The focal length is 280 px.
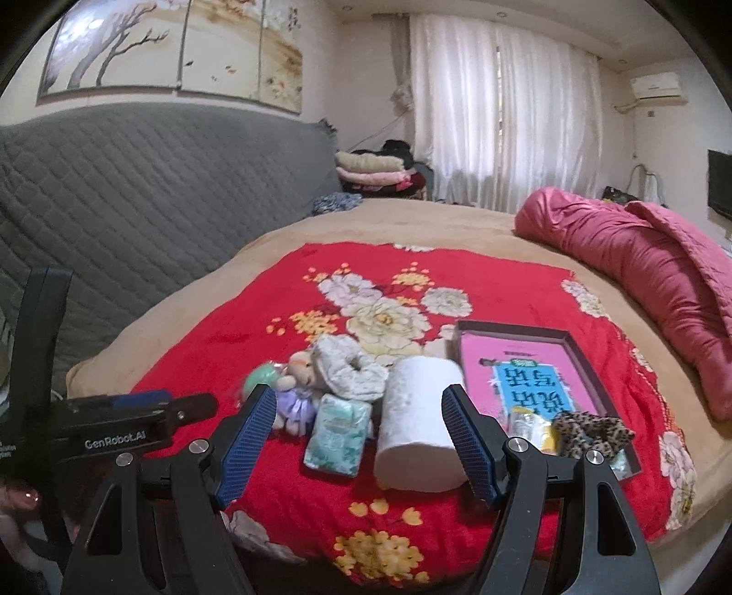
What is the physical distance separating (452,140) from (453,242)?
6.946ft

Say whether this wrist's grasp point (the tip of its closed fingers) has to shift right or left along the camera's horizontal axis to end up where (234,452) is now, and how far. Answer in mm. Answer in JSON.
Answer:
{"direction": "left", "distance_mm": 40}

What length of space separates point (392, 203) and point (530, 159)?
6.139 feet

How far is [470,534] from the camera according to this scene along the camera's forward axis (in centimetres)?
18.7

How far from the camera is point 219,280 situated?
689 millimetres

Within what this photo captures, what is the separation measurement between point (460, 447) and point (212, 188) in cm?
97.5

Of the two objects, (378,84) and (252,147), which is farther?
(378,84)

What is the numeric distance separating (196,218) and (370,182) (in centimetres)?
145.1

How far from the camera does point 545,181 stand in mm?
2283

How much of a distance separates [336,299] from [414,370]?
0.33 meters

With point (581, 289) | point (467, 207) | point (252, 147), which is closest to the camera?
point (581, 289)

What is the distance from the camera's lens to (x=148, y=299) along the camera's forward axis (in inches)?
22.07

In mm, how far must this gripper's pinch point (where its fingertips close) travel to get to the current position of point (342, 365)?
188

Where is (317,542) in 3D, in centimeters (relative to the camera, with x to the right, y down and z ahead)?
(-4.2, 22.3, 20.5)

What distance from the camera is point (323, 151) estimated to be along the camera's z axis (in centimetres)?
161.6

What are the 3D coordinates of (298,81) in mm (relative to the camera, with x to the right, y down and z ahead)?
(-448, -1670, 1484)

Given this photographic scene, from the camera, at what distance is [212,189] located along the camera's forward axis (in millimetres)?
768

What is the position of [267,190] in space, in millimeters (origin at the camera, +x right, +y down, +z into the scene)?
(-399, -524, 1074)

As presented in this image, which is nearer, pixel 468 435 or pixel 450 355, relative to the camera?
pixel 468 435

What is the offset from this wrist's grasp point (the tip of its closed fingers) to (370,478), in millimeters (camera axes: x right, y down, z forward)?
(8, 129, 120)

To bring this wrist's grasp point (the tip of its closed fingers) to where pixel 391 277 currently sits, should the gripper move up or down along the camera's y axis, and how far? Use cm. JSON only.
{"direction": "up", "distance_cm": 12.3}

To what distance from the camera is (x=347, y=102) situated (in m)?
2.35

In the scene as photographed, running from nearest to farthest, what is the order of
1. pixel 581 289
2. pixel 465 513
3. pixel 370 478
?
pixel 465 513
pixel 370 478
pixel 581 289

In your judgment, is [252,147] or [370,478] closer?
[370,478]

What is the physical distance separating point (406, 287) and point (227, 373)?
0.42 meters

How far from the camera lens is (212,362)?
391 mm

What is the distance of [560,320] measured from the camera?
19.75 inches
